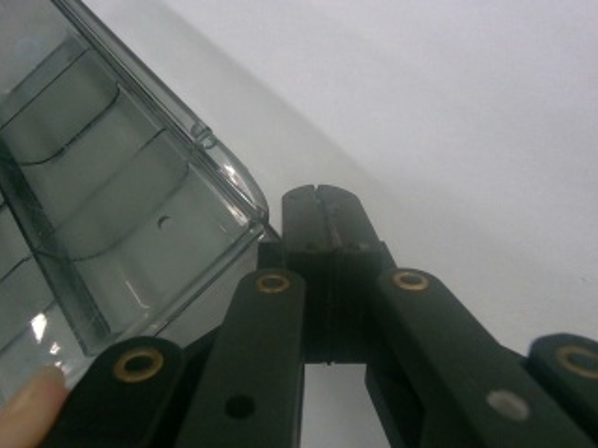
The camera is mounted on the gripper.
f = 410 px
How far is the box at (x=79, y=204) from where the picture was taken (centimetres)? Answer: 16.6
Estimate the distance that separates the box at (x=79, y=204) and pixel (x=159, y=49). Give it in centimetres. Answer: 8.1
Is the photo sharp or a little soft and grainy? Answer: A little soft and grainy
camera to pixel (x=159, y=49) distance pls
Give it in centimetres. Answer: 18.7
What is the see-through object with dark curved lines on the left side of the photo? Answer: It looks like a clear plastic container or tray with rounded corners.
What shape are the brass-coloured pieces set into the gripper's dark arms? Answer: Round rings
